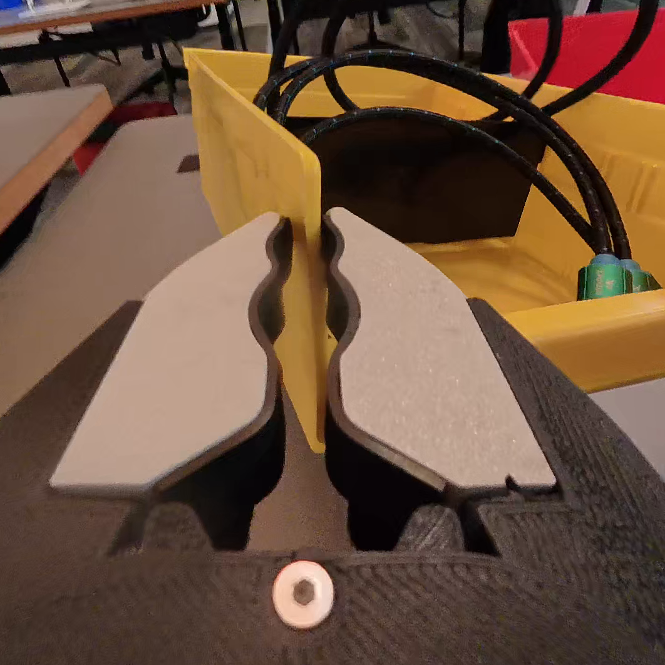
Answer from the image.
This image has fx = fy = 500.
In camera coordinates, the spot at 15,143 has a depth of 516 mm.
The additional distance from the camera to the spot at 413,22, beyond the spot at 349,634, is 3449 mm.
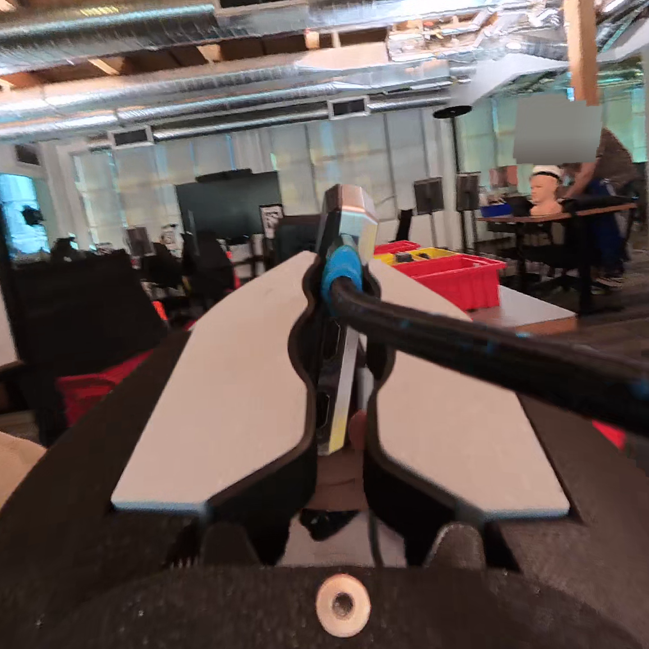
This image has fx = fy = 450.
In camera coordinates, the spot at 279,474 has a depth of 71 mm.
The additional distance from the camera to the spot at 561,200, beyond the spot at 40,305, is 2168 mm.
